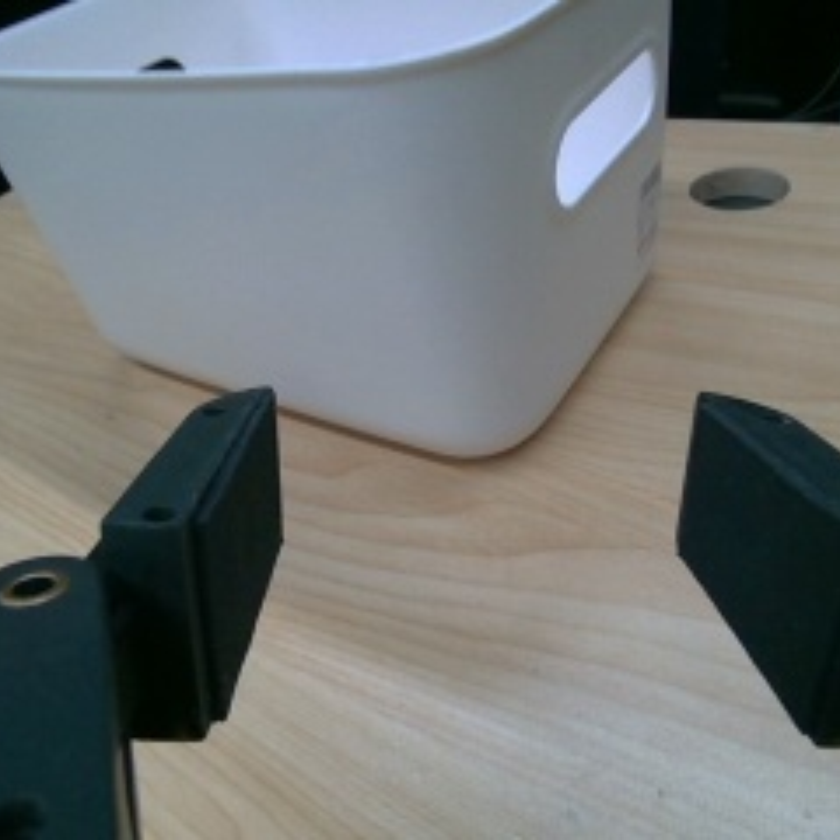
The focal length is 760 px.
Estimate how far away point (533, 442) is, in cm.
28.8
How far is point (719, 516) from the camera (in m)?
0.093
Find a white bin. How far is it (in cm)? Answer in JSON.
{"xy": [344, 208], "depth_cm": 21.6}
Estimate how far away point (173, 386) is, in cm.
36.4
